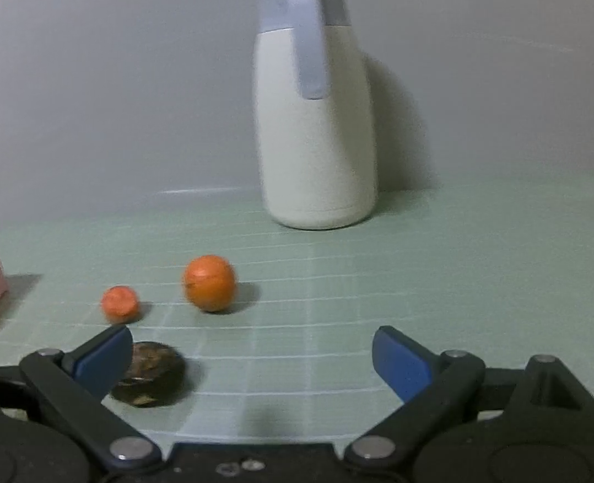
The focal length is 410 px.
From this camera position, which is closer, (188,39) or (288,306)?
(288,306)

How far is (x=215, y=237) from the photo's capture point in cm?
44.3

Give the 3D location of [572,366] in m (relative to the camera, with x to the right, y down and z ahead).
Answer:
(0.178, 0.079, 0.210)

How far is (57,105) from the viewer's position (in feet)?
1.723

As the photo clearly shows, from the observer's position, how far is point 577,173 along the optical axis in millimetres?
520

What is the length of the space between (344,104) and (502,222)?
0.716ft

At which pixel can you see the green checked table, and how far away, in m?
(485, 278), 0.321 m

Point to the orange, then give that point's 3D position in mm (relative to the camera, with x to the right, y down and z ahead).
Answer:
[209,282], at (-63, 30, 290)

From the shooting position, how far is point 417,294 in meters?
0.311

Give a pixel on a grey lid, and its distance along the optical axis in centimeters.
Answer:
[274, 7], 36.0 centimeters

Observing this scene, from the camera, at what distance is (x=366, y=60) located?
487 millimetres

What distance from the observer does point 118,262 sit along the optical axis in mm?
404

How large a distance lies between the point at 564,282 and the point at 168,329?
0.329 m

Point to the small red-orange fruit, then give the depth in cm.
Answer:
(121, 303), 29.5 cm

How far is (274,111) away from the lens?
399 millimetres

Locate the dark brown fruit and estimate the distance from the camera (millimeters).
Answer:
[150, 373], 210 millimeters

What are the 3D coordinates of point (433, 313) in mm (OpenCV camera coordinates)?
(100, 52, 285)

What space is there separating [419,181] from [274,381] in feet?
1.295

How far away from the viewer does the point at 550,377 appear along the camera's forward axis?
0.258 ft

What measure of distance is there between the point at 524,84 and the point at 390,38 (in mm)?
204

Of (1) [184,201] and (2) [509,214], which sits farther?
(1) [184,201]

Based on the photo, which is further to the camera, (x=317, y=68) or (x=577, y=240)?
(x=577, y=240)
